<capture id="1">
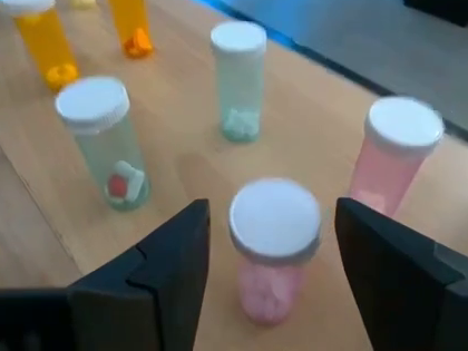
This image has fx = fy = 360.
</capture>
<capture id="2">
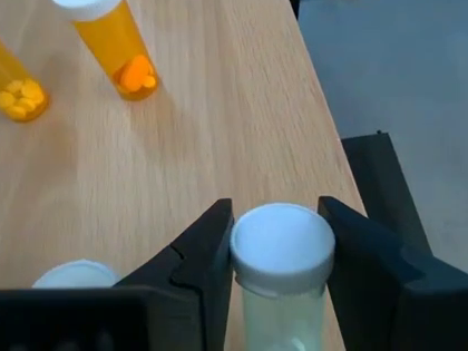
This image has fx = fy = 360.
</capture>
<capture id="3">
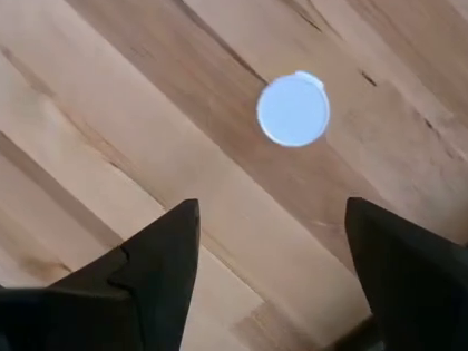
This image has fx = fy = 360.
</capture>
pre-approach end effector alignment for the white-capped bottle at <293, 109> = 1 centimetre to the right, 2 centimetres up
